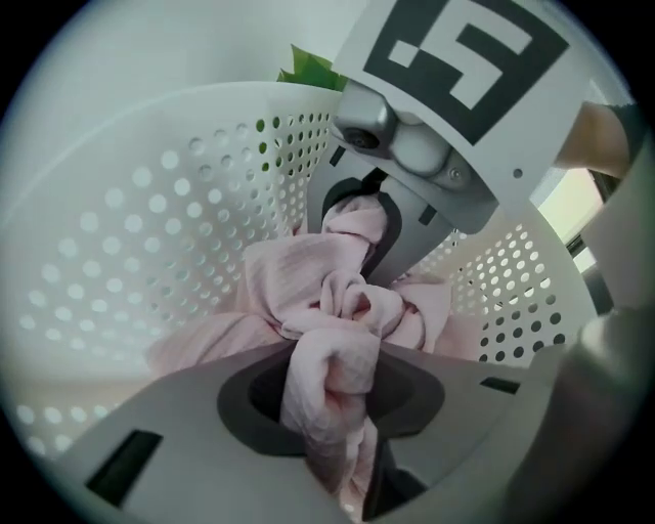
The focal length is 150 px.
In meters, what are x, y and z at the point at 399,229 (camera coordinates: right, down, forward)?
(0.045, -0.021, 0.090)

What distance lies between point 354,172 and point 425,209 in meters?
0.051

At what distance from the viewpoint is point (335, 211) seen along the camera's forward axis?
0.112 meters

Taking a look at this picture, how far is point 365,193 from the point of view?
11.0cm

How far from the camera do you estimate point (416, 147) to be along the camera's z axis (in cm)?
5.6

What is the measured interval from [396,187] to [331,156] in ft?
0.170

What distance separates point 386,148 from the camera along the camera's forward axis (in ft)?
0.211

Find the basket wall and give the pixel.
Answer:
(154, 225)

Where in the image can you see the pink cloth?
[306,298]

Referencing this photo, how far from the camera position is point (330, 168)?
0.333 ft

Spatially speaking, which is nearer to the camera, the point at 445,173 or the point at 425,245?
the point at 445,173

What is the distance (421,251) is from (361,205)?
0.165 feet

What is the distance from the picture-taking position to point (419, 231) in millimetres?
83

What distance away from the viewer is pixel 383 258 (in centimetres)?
10.4

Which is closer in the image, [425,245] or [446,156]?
[446,156]

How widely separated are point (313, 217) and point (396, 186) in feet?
0.225

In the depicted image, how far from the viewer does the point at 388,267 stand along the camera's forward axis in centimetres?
10.5

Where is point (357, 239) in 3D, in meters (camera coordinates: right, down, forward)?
(0.022, -0.017, 0.108)
